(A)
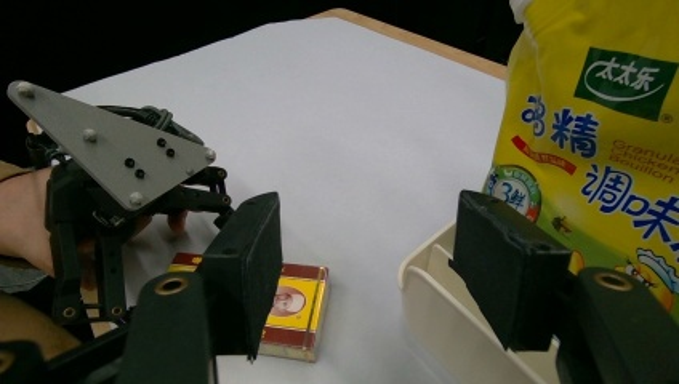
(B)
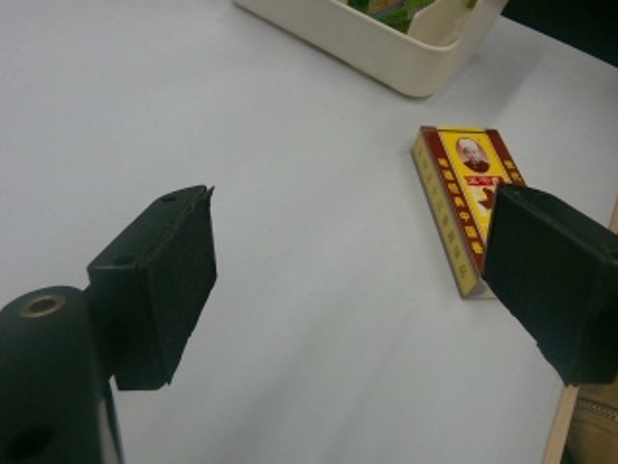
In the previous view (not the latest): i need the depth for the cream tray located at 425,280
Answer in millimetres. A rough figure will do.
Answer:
about 164 mm
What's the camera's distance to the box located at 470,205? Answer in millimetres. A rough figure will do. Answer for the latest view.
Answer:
about 249 mm
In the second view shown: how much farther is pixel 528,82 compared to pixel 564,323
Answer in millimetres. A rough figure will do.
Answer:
about 308 mm
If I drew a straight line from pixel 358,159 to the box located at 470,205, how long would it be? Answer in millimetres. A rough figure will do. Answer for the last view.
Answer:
about 84 mm
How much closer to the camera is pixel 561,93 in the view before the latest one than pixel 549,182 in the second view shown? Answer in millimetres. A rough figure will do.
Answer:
164 mm
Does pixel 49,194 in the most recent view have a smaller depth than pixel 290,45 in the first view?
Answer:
yes
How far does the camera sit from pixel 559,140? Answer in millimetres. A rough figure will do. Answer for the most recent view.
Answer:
about 340 mm
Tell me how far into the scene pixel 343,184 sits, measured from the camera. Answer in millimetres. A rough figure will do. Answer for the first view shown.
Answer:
about 334 mm
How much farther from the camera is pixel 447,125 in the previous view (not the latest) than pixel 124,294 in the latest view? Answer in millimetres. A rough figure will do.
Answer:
320 mm
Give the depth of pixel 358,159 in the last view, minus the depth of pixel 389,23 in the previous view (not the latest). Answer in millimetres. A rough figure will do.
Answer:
-1260 mm
